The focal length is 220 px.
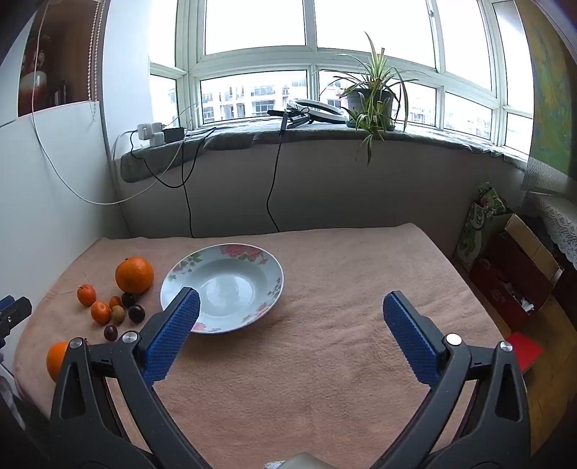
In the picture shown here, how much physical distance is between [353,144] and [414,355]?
51.0cm

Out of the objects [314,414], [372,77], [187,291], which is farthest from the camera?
[372,77]

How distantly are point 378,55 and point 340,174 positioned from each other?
36.4cm

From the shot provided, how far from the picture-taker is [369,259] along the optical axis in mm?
358

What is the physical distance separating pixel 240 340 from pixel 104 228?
552 mm

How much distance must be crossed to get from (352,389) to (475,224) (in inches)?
28.42

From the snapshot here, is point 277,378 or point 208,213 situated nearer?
point 277,378

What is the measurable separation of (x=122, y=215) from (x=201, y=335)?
56.6cm

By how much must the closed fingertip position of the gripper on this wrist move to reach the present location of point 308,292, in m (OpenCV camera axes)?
(0.025, 0.054, 0.174)

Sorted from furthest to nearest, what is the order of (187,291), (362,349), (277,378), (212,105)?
(212,105)
(362,349)
(277,378)
(187,291)

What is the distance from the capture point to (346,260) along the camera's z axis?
1.187 feet

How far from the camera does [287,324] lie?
25.6 cm

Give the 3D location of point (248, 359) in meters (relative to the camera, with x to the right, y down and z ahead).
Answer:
(-0.046, 0.145, 0.211)

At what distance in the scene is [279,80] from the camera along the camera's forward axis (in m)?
1.062

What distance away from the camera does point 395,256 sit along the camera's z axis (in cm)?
35.8

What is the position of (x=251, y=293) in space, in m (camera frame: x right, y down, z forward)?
(-0.054, 0.092, 0.300)

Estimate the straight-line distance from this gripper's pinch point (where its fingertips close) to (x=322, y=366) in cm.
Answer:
13.4

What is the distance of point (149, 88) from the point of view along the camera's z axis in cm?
61.7

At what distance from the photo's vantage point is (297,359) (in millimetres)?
210

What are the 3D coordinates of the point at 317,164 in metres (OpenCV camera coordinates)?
(0.066, -0.153, 0.516)

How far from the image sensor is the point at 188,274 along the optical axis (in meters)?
0.316

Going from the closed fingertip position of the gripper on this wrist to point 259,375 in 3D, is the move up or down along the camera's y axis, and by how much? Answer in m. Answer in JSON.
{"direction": "down", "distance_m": 0.117}

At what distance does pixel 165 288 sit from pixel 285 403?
0.726 ft

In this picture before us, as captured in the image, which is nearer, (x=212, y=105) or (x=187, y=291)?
(x=187, y=291)

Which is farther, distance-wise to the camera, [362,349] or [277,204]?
[277,204]

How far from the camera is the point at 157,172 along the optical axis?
1.657 ft

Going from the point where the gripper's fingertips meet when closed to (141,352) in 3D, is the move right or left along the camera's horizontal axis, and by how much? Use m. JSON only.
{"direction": "left", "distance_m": 0.054}
